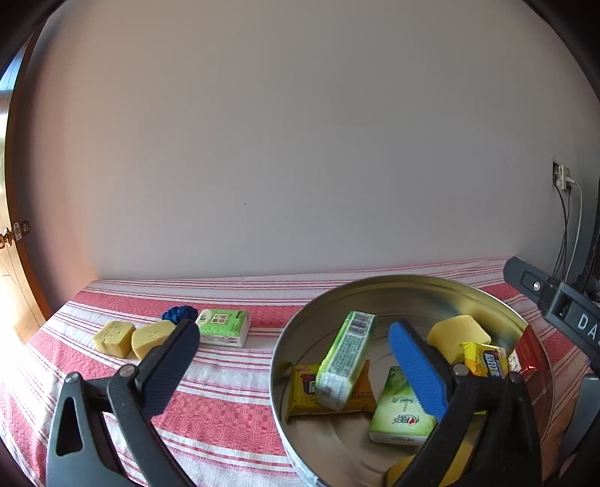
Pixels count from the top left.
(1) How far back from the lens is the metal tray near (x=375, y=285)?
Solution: Roughly 25.4 centimeters.
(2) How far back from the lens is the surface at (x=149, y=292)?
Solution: Roughly 37.9 centimeters.
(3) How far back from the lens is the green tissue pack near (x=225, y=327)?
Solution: Roughly 25.2 centimeters.
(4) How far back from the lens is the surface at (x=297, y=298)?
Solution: Roughly 34.5 centimeters.
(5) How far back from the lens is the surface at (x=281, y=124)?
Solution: Roughly 32.6 centimeters.
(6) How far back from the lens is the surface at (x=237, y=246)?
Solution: Roughly 41.4 centimeters.
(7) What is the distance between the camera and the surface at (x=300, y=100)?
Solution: About 30.8 centimeters from the camera.
